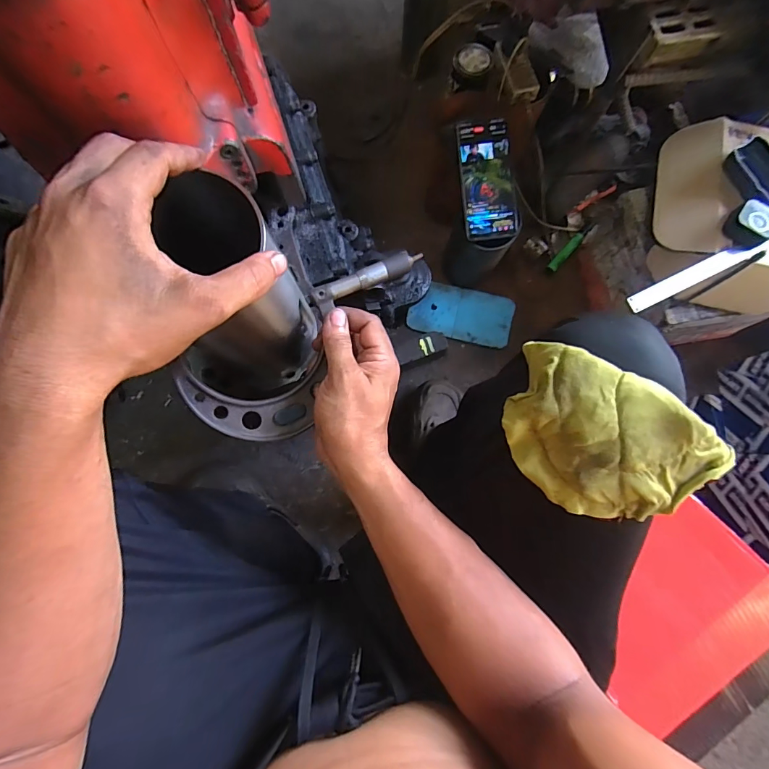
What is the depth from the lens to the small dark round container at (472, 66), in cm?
68.5
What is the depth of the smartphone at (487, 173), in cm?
58.7
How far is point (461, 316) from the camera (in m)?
0.747
